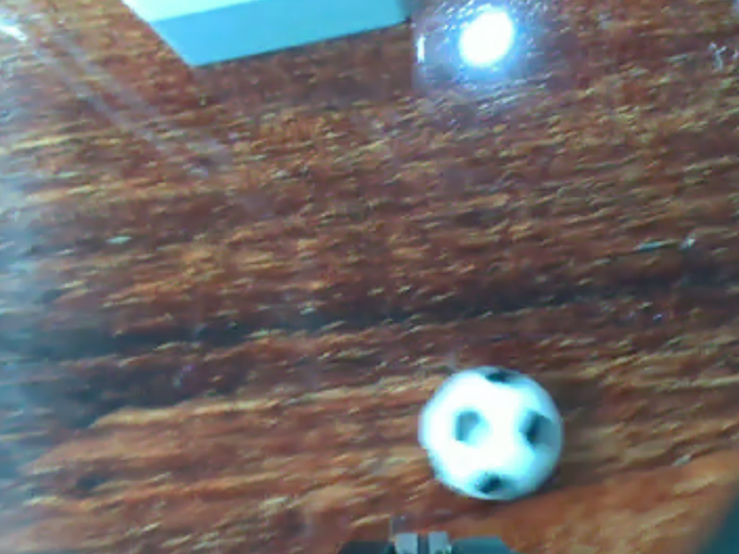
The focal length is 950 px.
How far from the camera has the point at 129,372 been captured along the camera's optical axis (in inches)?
11.35

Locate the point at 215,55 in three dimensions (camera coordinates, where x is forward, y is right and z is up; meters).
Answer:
(0.288, -0.046, 0.066)

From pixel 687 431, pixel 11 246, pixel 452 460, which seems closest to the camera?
pixel 452 460

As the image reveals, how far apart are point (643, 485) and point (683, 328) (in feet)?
0.156

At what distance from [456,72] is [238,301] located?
95mm

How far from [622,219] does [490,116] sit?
50mm

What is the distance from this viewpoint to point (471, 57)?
11.31 inches

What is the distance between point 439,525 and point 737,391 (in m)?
0.096

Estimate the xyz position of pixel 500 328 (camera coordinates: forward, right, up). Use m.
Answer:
(0.278, 0.039, -0.015)

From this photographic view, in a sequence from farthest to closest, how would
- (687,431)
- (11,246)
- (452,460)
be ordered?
(11,246) > (687,431) > (452,460)

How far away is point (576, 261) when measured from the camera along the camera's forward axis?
278mm

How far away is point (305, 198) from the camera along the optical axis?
0.946ft

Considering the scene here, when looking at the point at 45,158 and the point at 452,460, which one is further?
the point at 45,158

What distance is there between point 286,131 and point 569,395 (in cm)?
11.6

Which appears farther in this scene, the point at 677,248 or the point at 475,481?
the point at 677,248

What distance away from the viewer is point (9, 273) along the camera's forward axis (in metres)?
0.295

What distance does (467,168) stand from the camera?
284 millimetres

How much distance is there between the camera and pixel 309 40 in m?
0.290

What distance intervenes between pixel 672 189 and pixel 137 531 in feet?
0.615

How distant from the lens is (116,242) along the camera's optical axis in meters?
0.292

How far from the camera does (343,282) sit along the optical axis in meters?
0.285

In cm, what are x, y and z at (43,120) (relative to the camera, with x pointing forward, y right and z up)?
(29.8, -9.9, 4.7)
